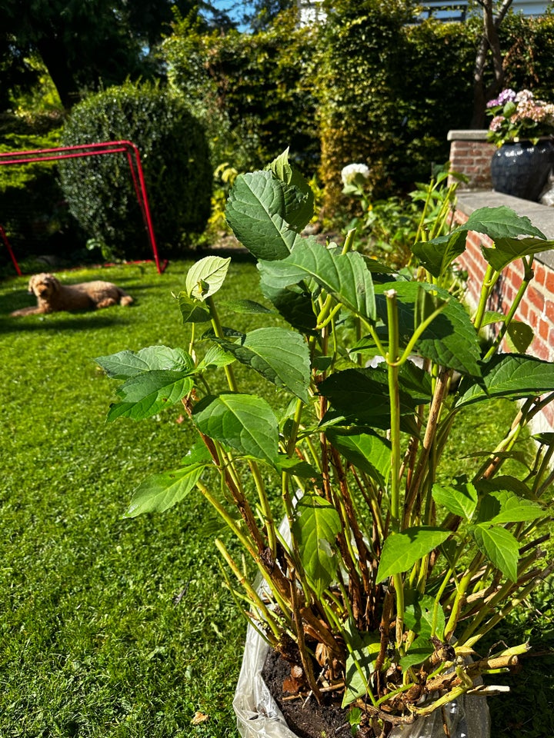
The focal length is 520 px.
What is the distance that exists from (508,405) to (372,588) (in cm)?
204

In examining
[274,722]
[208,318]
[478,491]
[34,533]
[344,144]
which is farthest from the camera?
[344,144]

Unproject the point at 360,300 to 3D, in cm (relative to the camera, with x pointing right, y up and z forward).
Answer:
(8, 6, 47)

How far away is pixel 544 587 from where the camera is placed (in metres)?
1.69

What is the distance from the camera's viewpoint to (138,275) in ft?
21.3

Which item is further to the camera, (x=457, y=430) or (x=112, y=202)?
(x=112, y=202)

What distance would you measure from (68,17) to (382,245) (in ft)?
37.7

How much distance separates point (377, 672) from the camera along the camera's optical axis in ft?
2.97

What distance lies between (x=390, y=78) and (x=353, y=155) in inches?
43.6

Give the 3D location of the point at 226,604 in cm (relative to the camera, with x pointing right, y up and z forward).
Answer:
(-17, -82, 180)

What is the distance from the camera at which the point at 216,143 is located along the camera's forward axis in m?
8.51

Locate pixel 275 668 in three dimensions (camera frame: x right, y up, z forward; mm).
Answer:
(-4, -679, 1173)

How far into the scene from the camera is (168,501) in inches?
26.3

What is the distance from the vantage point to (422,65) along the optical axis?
7387 millimetres

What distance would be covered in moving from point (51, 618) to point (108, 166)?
615 centimetres

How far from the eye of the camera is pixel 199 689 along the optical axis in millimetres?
1517

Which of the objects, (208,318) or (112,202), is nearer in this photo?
(208,318)

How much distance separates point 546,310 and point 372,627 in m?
1.66

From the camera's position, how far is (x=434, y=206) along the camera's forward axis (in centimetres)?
439

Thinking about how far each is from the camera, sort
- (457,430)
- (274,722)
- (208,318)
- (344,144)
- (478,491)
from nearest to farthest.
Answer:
(208,318)
(478,491)
(274,722)
(457,430)
(344,144)

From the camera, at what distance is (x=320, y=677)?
3.55 feet

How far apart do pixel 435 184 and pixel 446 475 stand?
1208mm

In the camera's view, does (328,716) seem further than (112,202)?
No
